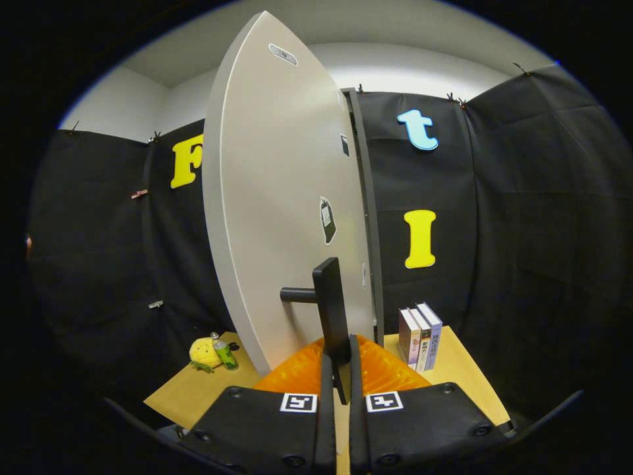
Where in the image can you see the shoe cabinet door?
(270, 197)

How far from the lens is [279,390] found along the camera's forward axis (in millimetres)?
72

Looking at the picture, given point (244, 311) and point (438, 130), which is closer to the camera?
point (244, 311)

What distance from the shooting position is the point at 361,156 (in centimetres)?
37.5

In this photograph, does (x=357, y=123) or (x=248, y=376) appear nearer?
(x=357, y=123)

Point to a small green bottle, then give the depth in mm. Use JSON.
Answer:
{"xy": [223, 355], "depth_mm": 640}

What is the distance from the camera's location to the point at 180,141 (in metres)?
0.90

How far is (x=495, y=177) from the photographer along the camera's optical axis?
66.7cm

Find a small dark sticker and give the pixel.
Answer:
(328, 220)

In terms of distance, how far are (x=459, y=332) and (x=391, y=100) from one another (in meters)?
1.46

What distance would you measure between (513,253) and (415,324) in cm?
57.9

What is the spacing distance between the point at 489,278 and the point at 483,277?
1.49 inches

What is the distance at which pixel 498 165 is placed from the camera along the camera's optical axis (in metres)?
0.63

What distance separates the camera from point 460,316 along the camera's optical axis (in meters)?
0.89

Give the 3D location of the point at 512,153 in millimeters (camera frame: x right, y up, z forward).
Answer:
(770, 413, 531)

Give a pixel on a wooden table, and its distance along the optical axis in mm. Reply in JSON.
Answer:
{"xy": [465, 379], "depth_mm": 404}

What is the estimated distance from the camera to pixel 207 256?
954 mm

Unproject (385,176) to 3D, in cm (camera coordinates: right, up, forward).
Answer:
(28.8, 30.4, 86.1)

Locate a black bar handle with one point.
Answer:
(330, 307)

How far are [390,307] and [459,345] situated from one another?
1.324ft

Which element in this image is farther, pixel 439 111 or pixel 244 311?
pixel 439 111

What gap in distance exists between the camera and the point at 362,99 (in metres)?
0.82
